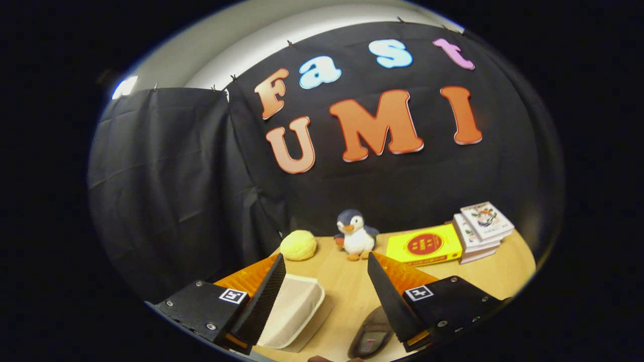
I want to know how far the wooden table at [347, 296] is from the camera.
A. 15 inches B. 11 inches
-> A
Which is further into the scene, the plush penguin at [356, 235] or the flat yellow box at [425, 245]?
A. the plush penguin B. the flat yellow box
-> A
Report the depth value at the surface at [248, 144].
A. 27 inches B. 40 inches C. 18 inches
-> B
